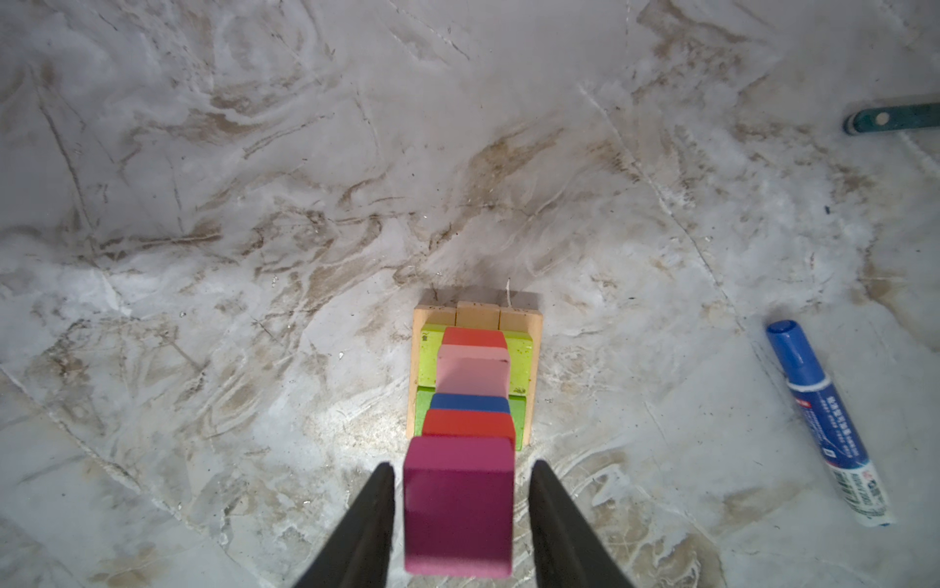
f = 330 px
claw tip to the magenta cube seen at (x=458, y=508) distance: 0.7 centimeters
